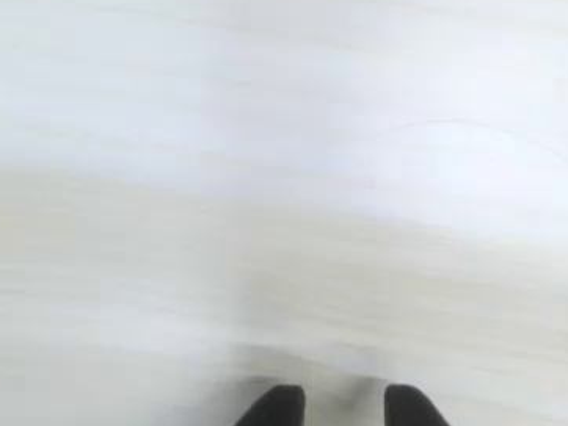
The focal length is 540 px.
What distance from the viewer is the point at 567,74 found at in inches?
4.97

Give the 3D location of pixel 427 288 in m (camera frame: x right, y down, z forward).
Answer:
(0.034, 0.018, 0.127)

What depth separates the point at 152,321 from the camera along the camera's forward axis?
126 mm

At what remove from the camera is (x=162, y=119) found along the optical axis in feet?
0.409

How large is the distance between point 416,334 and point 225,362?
4.6cm

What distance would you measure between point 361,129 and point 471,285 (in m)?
0.045

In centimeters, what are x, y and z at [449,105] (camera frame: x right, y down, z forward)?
(3.8, -2.4, 12.6)

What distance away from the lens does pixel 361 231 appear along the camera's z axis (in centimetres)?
12.6

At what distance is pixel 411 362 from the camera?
0.417 ft

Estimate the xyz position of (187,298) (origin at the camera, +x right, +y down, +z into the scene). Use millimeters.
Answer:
(-22, 20, 126)

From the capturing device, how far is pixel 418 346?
12.7cm

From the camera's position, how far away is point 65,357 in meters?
0.126

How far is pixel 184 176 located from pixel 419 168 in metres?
0.054

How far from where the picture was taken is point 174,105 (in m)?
0.125

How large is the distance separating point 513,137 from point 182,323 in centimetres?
8.8

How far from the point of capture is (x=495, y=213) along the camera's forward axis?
0.415ft

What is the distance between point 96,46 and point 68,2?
0.011m

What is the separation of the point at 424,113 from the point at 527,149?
1.00 inches
